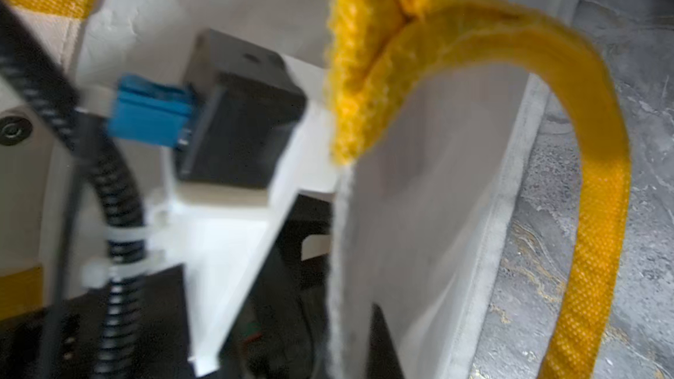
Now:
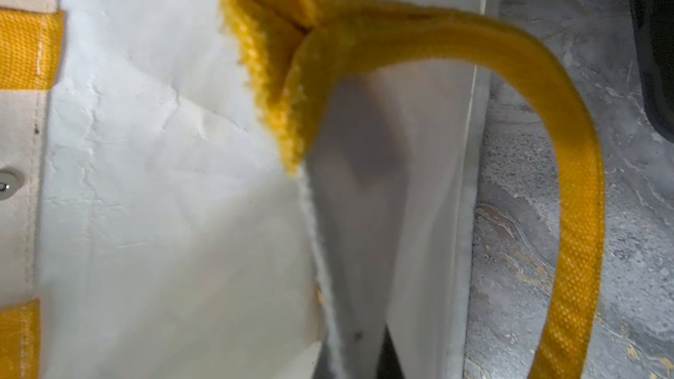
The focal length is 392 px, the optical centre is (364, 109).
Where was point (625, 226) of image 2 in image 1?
[655, 246]
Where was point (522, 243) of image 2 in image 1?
[544, 258]
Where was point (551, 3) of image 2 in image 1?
[584, 11]
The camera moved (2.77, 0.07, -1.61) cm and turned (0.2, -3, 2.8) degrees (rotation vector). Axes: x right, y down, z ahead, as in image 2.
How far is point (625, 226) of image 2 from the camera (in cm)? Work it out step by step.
Match in image 1: (655, 246)
Lens distortion: small, but non-square pixels can throw off triangulation
Depth ~ 23.1 cm
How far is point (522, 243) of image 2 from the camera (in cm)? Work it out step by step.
Match in image 1: (544, 258)
Lens distortion: small, but non-square pixels can throw off triangulation
Depth ~ 26.3 cm
